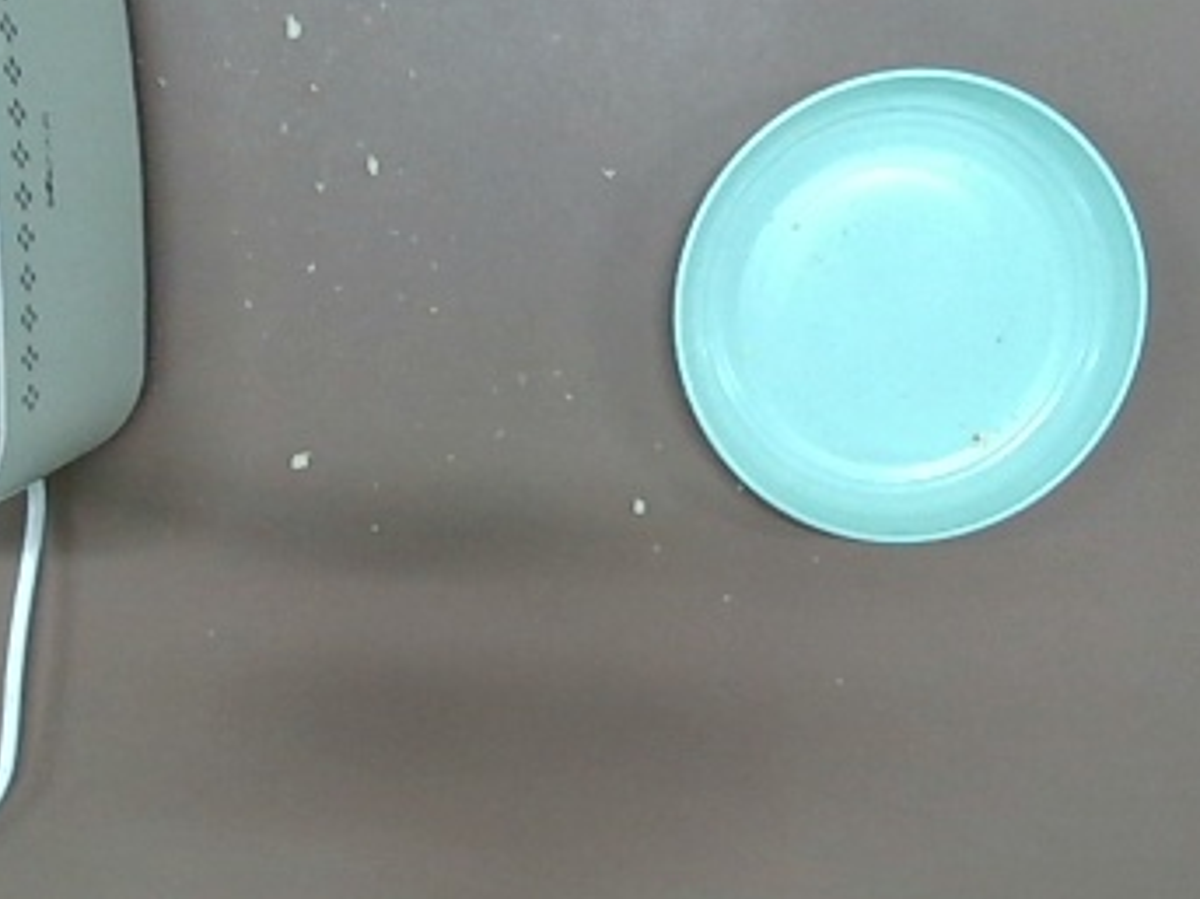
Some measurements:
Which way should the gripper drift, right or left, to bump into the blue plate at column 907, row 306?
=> right
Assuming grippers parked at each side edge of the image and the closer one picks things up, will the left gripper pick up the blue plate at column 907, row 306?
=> no
